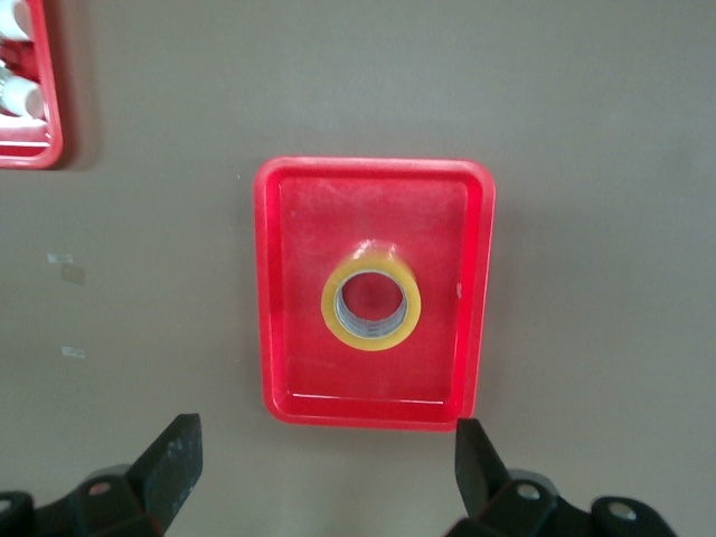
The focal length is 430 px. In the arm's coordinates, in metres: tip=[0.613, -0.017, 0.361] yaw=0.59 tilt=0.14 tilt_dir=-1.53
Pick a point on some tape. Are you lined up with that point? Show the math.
Tape: at (364, 335)
Where the gripper would land: (369, 254)
Gap right in the image ≈ -0.007 m
Gap up in the image ≈ -0.094 m
Image right, in the arm's axes = (cos(yaw), sin(yaw)) = (cos(0.59), sin(0.59)) = (0.831, 0.556)
Image up, in the arm's axes = (-sin(yaw), cos(yaw)) = (-0.556, 0.831)
Move = gap right × image right + gap up × image up = -0.007 × (0.831, 0.556) + (-0.094) × (-0.556, 0.831) = (0.046, -0.082) m
Target = tip + move = (0.613, -0.017) + (0.046, -0.082) = (0.659, -0.099) m
Length of the move = √(0.046² + (-0.082)²) = 0.094 m
Lined up (within 0.02 m)? 0.094 ≥ 0.02, so no
